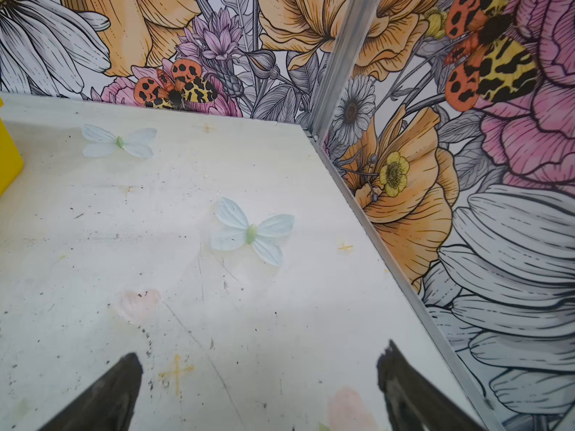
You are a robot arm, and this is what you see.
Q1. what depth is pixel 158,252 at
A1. Around 0.231 metres.

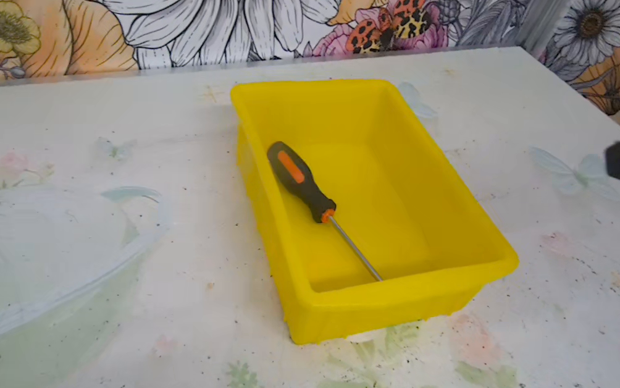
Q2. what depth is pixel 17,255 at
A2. Around 0.328 metres.

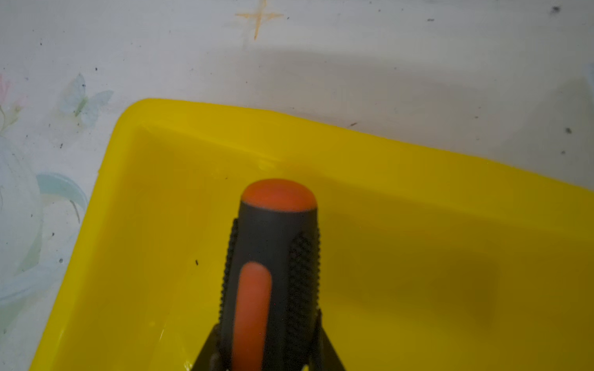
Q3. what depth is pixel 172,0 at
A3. Around 0.191 metres.

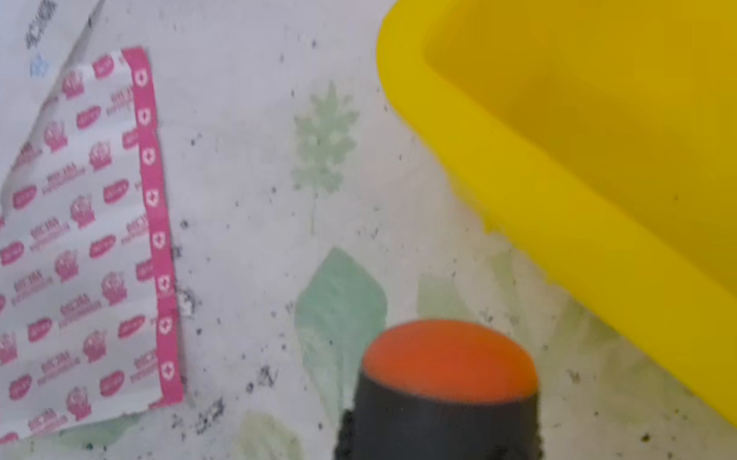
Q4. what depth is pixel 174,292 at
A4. Around 0.197 metres.

